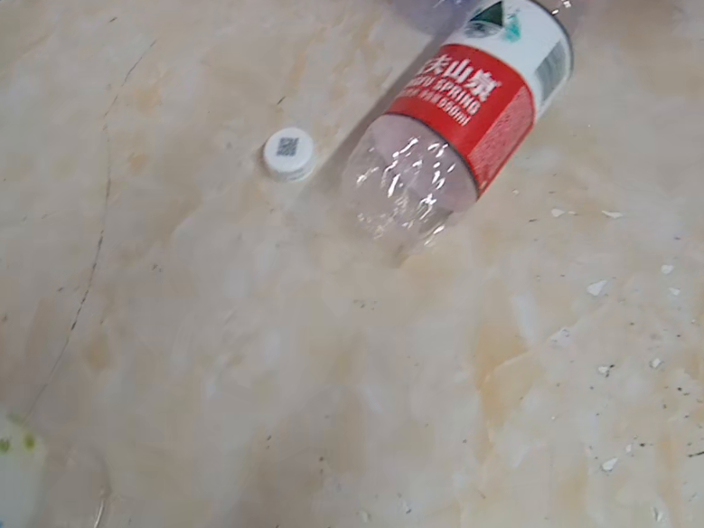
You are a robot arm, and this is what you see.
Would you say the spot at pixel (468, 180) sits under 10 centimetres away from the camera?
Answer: no
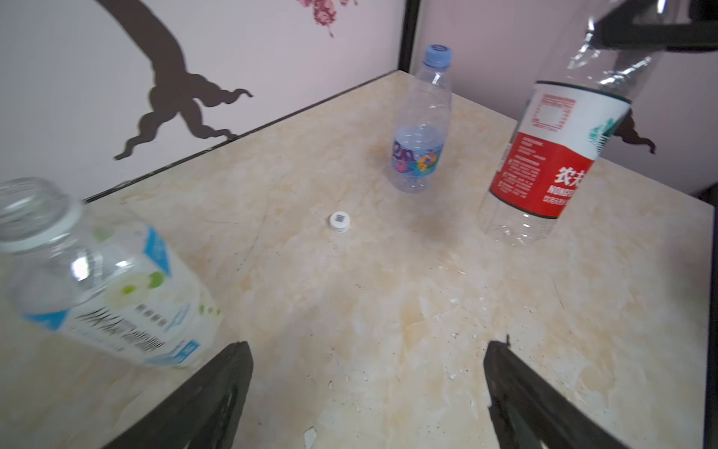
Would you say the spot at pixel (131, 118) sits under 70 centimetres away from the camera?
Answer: yes
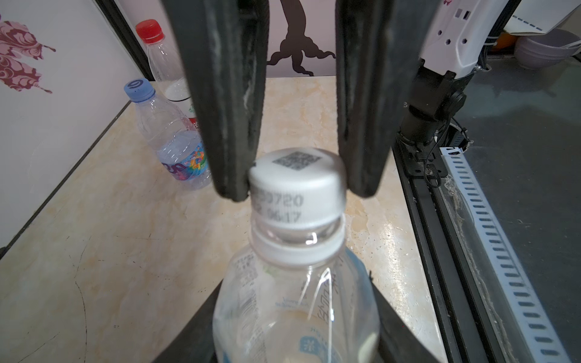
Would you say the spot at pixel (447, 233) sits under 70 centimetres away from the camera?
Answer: yes
